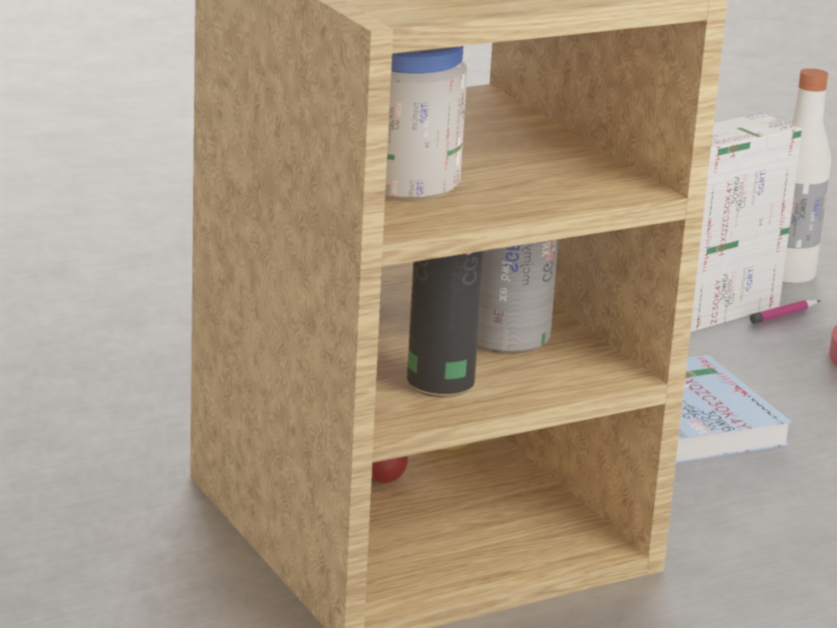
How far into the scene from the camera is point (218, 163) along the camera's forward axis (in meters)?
1.710

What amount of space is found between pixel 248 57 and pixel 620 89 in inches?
11.61

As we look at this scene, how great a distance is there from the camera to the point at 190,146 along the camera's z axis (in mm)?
2663

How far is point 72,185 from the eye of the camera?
8.261ft

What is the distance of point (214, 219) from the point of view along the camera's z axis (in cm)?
173.5

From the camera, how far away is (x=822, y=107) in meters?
2.298

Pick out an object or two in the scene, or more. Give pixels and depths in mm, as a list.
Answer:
- bottle (808,178): 2309 mm

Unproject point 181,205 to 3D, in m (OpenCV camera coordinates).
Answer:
(-0.273, -0.125, 2.475)

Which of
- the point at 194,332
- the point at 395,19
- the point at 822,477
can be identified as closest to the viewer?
the point at 395,19

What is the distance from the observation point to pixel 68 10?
319.1 centimetres

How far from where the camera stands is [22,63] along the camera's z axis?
294.0cm

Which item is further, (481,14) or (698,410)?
(698,410)

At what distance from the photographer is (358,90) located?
1.470 meters

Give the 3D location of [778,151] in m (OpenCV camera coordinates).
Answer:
(0.369, -0.167, 2.201)

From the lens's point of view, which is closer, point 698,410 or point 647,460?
point 647,460

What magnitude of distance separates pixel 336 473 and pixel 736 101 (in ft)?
4.911

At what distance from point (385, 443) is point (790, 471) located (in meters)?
0.515

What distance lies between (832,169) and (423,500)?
1082 millimetres
